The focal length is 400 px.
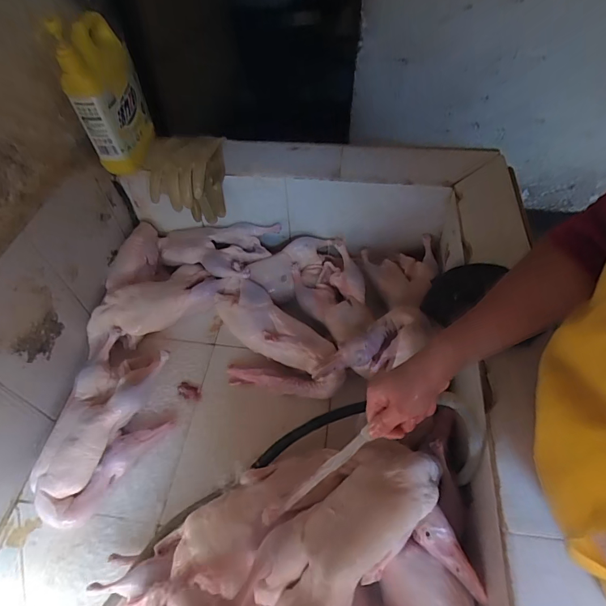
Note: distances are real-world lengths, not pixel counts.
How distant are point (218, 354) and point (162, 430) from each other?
0.583 feet

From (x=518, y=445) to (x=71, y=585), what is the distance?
2.209 ft

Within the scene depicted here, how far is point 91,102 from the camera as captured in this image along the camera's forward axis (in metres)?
0.639

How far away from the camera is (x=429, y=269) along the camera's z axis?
82.4 centimetres

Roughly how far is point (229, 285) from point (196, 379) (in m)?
0.196

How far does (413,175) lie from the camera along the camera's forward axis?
0.773m

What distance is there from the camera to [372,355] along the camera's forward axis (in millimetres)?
699

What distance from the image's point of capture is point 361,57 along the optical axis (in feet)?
4.607

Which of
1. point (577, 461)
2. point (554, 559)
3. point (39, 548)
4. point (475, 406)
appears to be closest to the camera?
point (577, 461)

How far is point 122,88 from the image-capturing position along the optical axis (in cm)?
68.2

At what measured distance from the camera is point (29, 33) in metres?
0.550

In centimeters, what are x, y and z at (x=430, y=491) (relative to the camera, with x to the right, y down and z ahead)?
(15.6, 23.1, 49.3)

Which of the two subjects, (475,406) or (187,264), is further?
(187,264)

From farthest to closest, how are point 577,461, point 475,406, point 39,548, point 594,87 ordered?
1. point 594,87
2. point 39,548
3. point 475,406
4. point 577,461

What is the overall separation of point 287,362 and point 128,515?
360 mm

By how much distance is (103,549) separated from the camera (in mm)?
635

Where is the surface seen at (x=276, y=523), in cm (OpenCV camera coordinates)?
(-3.3, 27.4, 50.1)

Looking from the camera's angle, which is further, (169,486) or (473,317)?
(169,486)

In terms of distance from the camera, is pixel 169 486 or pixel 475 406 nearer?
pixel 475 406

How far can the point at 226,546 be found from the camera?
50.2cm

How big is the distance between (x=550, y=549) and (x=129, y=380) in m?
0.639

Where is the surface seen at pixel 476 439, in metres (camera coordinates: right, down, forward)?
(0.211, 0.166, 0.492)

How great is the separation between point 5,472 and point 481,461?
712 millimetres
